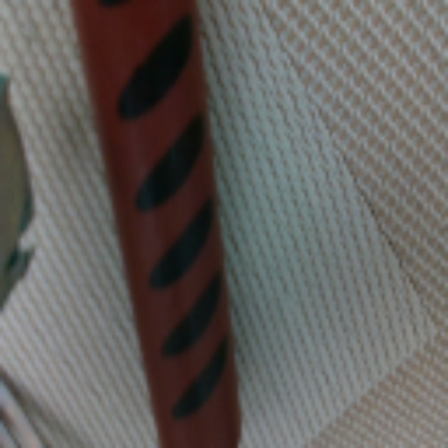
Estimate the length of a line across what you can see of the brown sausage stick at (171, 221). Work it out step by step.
Actual size ~ 1.5 cm
Edges: (122, 227), (216, 217)
Size in the image = sqrt((216 - 122)**2 + (227 - 217)**2) = 95 px
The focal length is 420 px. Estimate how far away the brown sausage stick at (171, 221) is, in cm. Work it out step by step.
Distance from the camera = focal length * actual size / size in the image = 420 * 1.5 / 95 = 6.6 cm
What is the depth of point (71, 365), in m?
0.094
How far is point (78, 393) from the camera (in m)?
0.096
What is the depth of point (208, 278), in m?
0.072
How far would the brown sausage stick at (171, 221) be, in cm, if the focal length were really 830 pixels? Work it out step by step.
Distance from the camera = focal length * actual size / size in the image = 830 * 1.5 / 95 = 13.1 cm
